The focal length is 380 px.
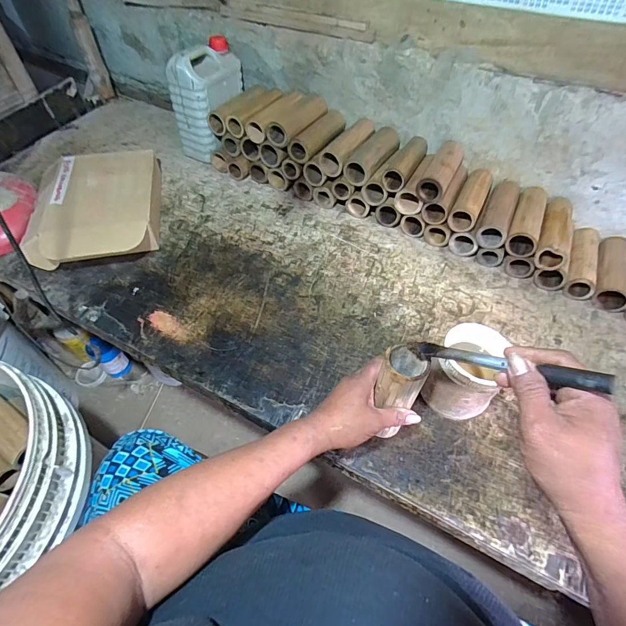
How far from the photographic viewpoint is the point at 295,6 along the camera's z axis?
883 millimetres

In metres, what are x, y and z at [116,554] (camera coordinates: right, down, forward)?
(-0.153, 0.189, 0.299)

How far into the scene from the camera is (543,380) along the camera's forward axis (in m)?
0.306

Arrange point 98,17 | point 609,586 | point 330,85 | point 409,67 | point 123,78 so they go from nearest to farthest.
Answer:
point 609,586
point 409,67
point 330,85
point 98,17
point 123,78

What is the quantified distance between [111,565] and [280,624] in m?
0.134

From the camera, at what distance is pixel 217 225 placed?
85.5cm

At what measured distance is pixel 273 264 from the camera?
78.6 cm

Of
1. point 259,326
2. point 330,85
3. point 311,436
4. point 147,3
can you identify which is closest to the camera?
point 311,436

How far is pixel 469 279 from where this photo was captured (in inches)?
30.53

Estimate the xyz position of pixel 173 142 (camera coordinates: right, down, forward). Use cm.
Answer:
(-38.9, -47.7, 107.0)

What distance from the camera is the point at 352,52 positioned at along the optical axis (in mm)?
829

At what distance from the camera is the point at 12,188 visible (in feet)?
2.733

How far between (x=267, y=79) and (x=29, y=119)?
645 mm

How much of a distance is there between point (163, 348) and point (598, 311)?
81.7 centimetres

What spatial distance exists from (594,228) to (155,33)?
121.9 centimetres

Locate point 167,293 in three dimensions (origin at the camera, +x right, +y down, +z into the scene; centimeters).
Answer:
(-28.4, -3.8, 74.4)

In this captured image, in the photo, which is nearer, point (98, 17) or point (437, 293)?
point (437, 293)

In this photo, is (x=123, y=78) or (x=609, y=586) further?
(x=123, y=78)

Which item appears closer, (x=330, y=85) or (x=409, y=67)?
(x=409, y=67)

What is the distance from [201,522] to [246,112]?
0.839m

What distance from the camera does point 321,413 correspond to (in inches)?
18.22

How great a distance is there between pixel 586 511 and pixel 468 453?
0.289 m

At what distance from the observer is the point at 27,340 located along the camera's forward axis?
98.9 cm
